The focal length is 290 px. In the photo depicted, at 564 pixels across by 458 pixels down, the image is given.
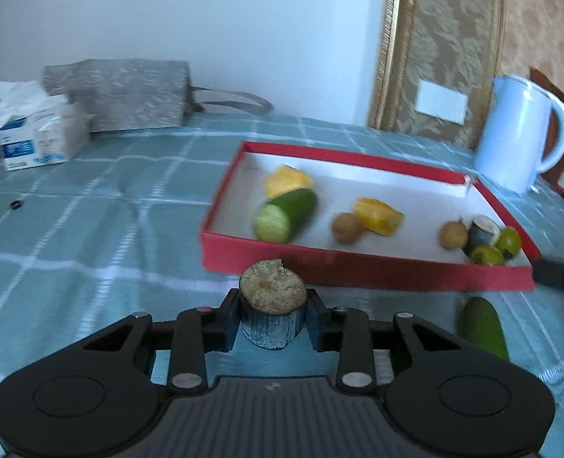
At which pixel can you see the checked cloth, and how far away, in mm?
(82, 220), 221 mm

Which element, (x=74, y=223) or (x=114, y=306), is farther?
(x=74, y=223)

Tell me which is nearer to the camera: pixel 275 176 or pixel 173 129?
pixel 275 176

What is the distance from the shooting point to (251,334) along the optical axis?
0.453ft

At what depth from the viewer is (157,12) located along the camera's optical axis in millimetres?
541

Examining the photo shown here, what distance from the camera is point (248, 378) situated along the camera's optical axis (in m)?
0.061

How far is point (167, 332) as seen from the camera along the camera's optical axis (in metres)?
0.089

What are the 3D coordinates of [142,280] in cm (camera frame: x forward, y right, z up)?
(17.9, -9.5, -3.5)

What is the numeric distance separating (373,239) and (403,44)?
595 mm

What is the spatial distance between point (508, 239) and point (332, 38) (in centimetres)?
64.8

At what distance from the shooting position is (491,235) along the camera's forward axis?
220 millimetres

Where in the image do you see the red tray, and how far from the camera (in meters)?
[353, 269], 0.184 meters

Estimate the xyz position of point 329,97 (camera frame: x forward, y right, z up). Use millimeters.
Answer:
(719, 129, 354)

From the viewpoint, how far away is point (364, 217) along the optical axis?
0.809ft

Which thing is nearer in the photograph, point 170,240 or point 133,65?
point 170,240

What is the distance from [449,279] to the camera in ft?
0.618

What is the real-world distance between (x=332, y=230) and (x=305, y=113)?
1.967ft

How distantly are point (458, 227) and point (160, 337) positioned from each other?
261 millimetres

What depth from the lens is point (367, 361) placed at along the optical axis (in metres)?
0.069
